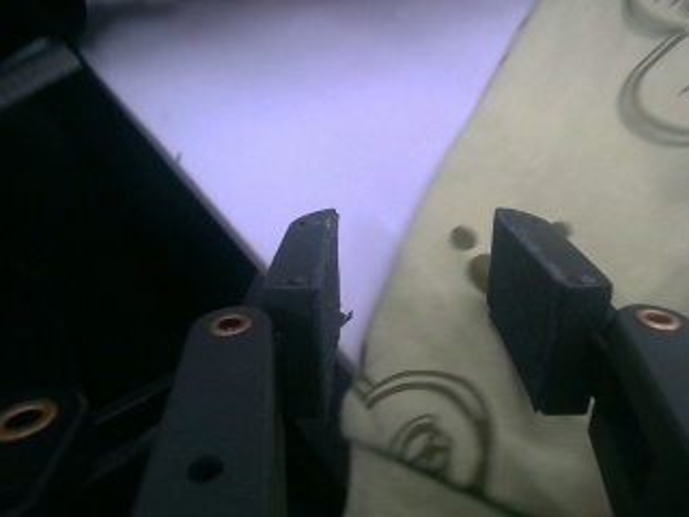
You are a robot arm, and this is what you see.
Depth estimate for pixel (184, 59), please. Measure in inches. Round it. 7 inches
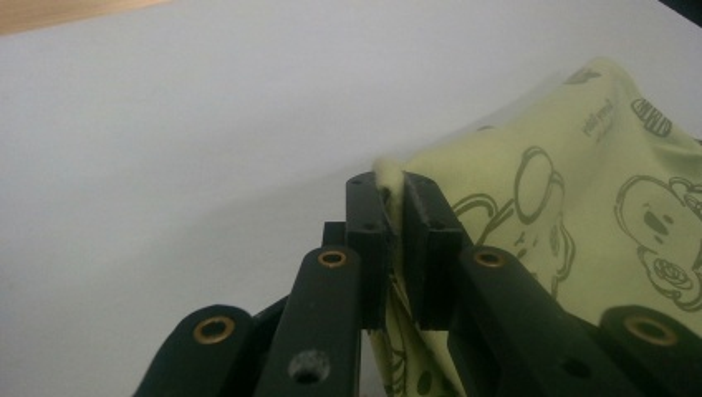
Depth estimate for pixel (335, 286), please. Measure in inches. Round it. 3 inches
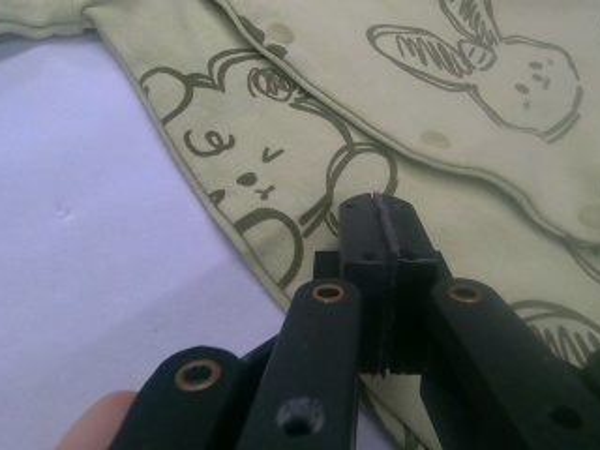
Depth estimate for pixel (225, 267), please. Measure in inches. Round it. 4 inches
